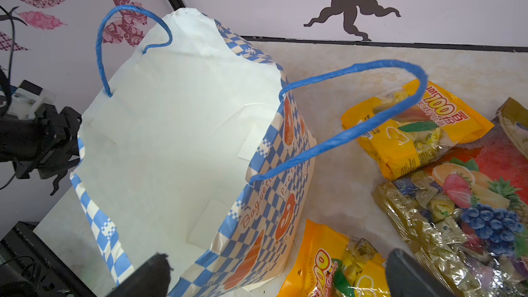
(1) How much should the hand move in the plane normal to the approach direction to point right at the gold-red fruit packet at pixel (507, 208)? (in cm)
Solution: Move the gripper 28.4 cm right and 11.1 cm down.
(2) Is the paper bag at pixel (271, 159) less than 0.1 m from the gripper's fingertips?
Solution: yes
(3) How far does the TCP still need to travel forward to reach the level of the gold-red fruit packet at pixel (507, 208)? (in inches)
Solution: Approximately 5.6 in.
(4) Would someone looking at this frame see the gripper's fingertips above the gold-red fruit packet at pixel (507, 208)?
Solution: No.
